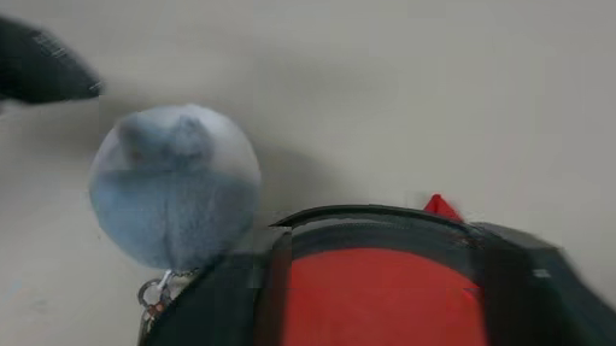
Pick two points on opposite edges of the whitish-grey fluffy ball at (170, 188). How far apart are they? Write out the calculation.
Real span: about 7.0 cm
Opposite edges: (116, 243), (235, 124)
Apparent span = sqrt((235 - 116)^2 + (243 - 124)^2) = 168 px
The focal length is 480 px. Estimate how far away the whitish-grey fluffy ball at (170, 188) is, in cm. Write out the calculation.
Depth = focal length * real span / apparent span = 480 * 7.0 / 168 = 20.0 cm
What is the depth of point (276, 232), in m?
0.092
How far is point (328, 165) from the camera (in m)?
0.252
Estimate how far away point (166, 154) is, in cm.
18.6
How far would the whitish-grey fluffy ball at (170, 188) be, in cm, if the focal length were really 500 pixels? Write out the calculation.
Depth = focal length * real span / apparent span = 500 * 7.0 / 168 = 20.8 cm
